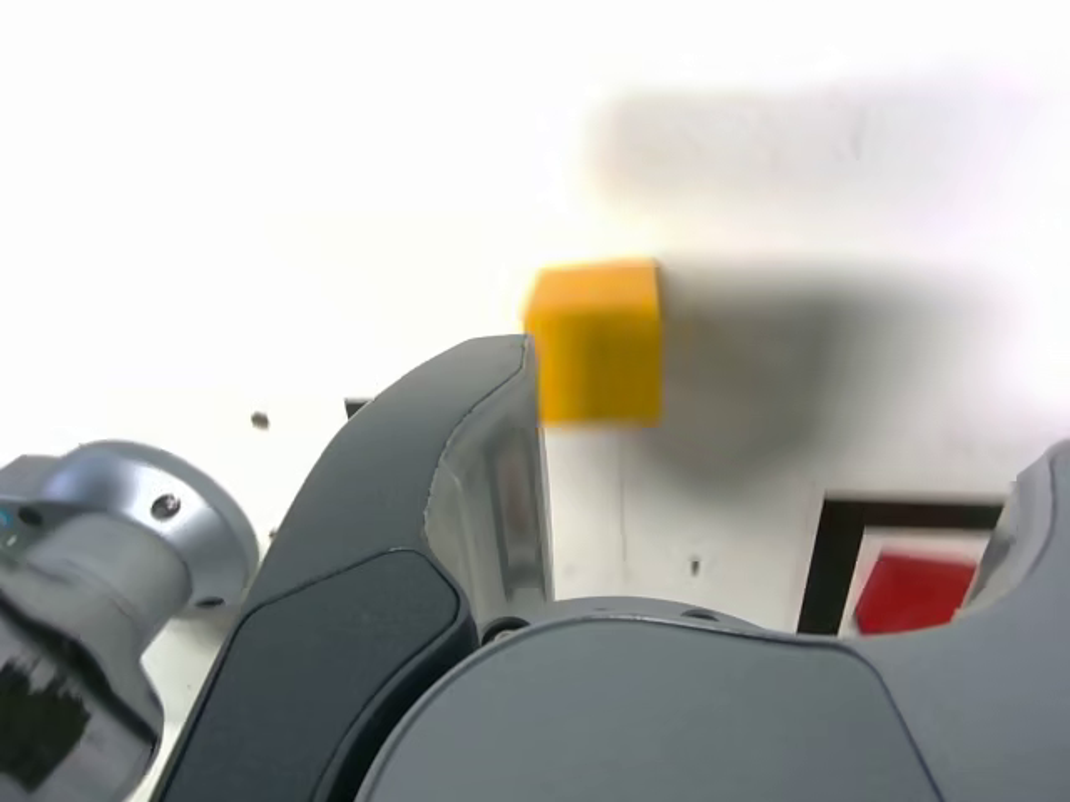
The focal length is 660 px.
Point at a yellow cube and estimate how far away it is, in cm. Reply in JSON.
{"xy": [592, 316], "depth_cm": 18.8}
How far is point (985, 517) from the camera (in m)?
0.252
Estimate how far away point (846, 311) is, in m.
0.219
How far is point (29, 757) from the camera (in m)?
0.221
